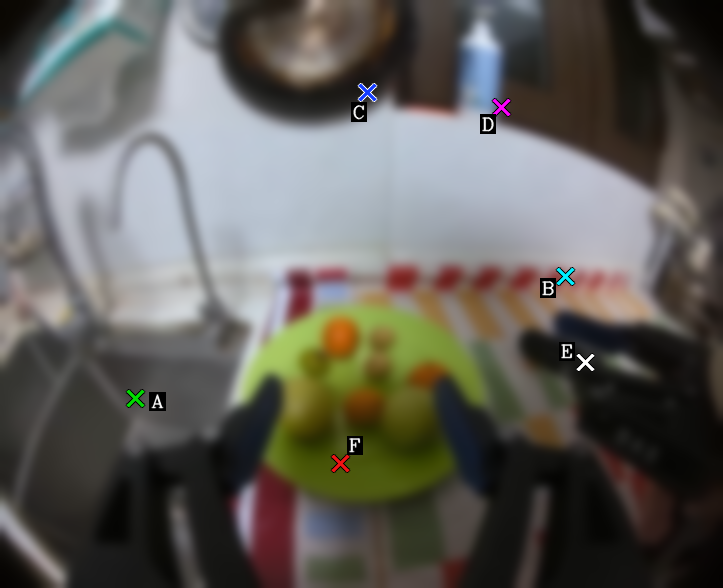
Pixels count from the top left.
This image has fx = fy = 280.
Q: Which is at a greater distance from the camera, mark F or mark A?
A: Mark A
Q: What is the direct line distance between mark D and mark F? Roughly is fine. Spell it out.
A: Five hundred eleven millimetres
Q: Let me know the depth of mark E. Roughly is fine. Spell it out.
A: Ninety-three millimetres
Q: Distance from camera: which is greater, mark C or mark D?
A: Mark D
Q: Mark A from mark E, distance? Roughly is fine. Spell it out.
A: Four hundred twenty millimetres
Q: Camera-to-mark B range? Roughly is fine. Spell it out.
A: Three hundred ninety millimetres
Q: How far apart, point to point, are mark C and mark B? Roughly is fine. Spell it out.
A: Four hundred twenty-eight millimetres
